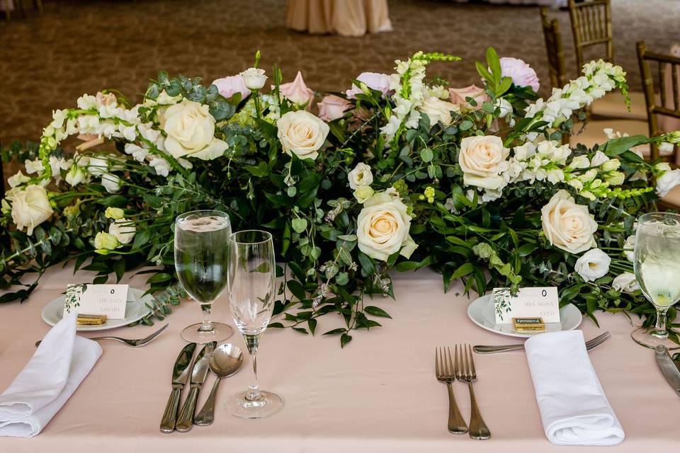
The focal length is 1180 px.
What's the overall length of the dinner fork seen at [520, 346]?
Approximately 0.6 feet.
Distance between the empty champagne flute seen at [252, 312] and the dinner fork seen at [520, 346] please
roughly 1.3 feet
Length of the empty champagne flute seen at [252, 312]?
Best guess, 0.7 feet.
